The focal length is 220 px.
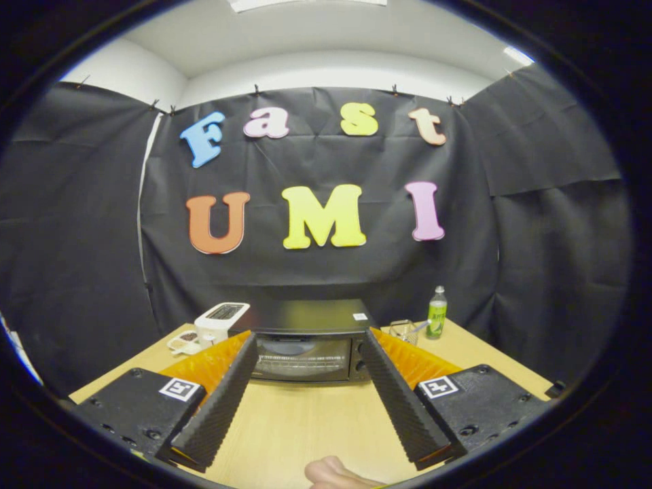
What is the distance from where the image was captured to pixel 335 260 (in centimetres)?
91.0

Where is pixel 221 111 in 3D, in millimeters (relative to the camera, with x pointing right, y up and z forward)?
(-566, 866, 898)

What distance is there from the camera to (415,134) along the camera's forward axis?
0.930 meters

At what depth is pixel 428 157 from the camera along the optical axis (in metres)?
0.929

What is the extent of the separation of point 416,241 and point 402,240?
0.234 feet

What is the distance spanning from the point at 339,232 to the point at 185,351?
783 mm

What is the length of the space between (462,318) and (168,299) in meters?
1.490

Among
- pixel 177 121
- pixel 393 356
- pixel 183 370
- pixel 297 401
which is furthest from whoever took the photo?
pixel 177 121

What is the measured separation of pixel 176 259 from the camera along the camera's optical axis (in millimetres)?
844

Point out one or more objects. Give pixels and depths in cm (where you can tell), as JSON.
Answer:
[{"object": "small white sticker", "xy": [360, 316], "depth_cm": 52.1}, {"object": "small white dish", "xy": [184, 341], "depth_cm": 55.3}, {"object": "white toaster", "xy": [221, 318], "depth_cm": 52.8}, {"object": "toaster oven", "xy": [305, 339], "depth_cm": 41.7}, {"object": "wooden table", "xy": [305, 424]}, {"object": "green bottle", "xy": [437, 313], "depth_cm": 61.6}]

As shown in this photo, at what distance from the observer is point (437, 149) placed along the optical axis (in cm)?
93.0

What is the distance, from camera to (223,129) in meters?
0.897

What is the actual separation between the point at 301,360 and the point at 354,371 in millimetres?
128

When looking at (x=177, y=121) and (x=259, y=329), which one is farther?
(x=177, y=121)

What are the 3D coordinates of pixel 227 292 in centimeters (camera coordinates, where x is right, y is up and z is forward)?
(-43.0, -24.1, 86.8)

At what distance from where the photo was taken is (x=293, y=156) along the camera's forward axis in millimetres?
909

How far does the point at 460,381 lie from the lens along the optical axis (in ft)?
0.196

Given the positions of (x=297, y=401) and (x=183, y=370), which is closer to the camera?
(x=183, y=370)
